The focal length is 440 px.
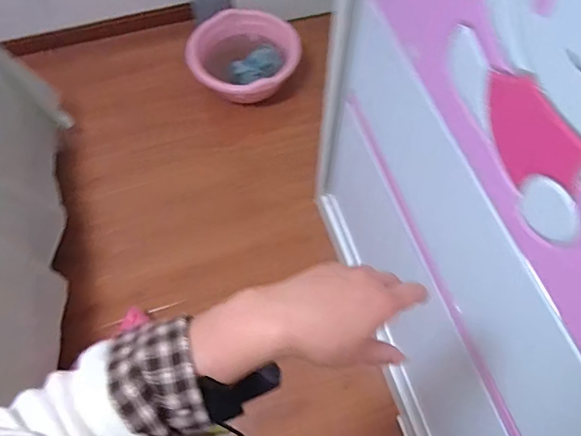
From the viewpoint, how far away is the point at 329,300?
0.298 m

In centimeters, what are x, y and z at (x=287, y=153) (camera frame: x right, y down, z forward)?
(-1.4, -25.3, 175.0)

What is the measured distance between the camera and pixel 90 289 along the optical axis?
148.4 centimetres

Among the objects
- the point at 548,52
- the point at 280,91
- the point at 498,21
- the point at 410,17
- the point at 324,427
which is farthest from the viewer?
the point at 280,91

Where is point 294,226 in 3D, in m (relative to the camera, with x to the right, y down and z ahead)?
(0.014, 0.032, 1.604)

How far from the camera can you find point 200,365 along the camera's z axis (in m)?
0.279

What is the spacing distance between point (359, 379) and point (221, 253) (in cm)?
64.4

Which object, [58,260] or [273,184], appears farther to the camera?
[273,184]

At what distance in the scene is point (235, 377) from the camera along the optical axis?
283 millimetres

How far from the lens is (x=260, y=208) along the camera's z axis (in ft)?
5.423

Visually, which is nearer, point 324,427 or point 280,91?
point 324,427

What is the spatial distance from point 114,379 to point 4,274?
105.4 centimetres

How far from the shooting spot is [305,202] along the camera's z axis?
1.636 metres

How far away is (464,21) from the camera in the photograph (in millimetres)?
528

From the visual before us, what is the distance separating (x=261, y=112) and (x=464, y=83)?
1364mm

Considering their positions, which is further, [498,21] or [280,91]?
[280,91]

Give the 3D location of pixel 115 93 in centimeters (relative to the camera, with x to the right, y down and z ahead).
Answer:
(-79.7, -56.7, 201.8)

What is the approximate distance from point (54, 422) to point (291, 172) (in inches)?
57.76

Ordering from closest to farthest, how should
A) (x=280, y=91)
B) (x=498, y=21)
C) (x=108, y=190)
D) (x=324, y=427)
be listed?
(x=498, y=21) < (x=324, y=427) < (x=108, y=190) < (x=280, y=91)

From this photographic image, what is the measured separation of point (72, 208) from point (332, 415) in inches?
43.95

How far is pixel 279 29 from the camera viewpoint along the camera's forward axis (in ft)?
5.958

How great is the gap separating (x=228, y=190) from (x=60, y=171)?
68.5cm

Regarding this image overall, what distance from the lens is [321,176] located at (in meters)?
1.411
